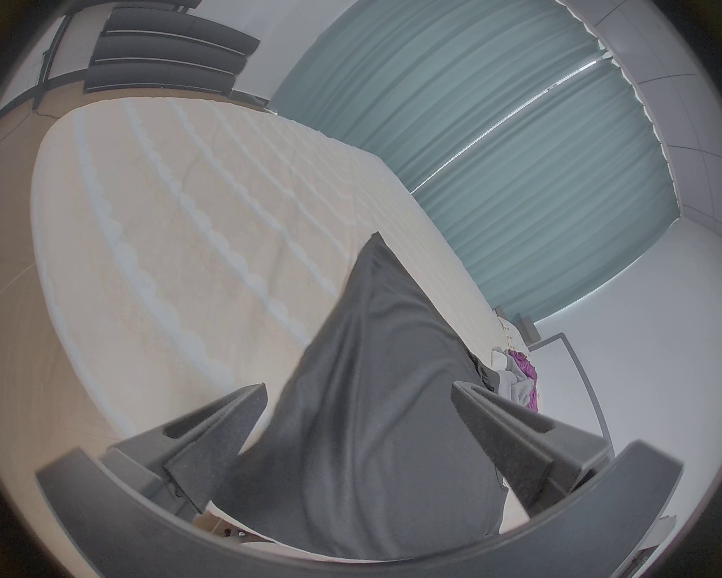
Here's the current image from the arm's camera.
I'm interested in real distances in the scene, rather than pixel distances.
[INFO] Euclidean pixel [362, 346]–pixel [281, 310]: 98 mm.
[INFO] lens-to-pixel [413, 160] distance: 1354 mm.
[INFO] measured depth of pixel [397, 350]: 269 mm.
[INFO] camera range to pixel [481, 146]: 1137 mm.
